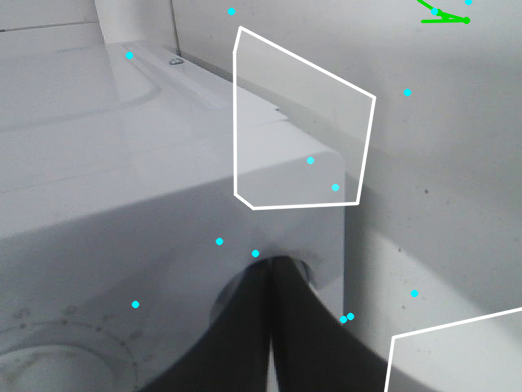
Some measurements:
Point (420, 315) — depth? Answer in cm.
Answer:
12 centimetres
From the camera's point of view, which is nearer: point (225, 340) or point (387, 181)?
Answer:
point (225, 340)
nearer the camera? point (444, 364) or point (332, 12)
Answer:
point (444, 364)
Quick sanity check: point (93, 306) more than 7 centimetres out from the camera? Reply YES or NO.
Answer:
YES
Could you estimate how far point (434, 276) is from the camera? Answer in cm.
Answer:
12 centimetres
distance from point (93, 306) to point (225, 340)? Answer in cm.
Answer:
4 centimetres
